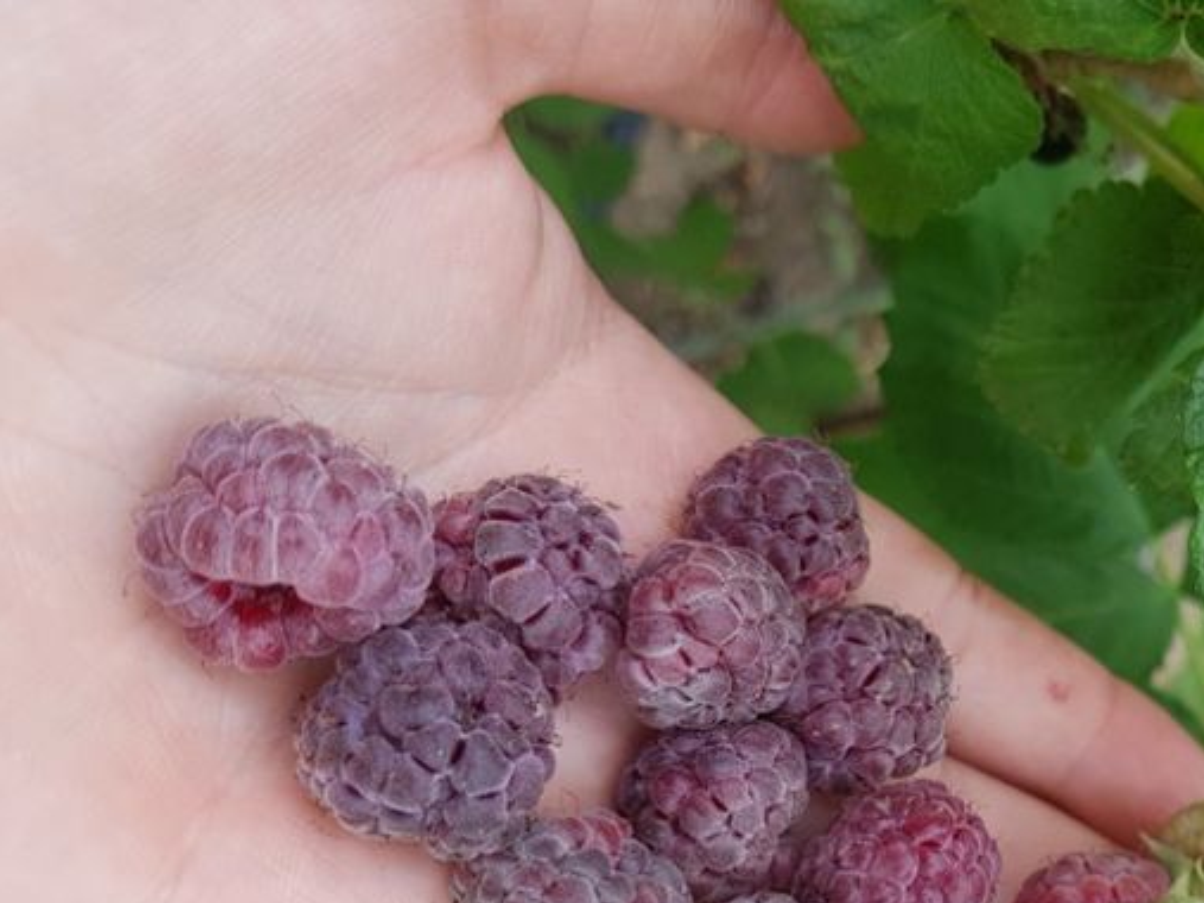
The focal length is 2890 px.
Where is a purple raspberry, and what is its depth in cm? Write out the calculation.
Pixel: (283, 542)
Edges: (136, 538), (431, 552)
Size in the image = √((431 - 136)² + (552 - 538)²) = 295 px
Physical size ≈ 2.6 cm
Depth = focal length · physical size / size in the image = 2890 · 2.6 / 295 = 25.5 cm
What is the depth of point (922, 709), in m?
0.272
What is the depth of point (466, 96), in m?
0.266
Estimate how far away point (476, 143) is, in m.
0.271
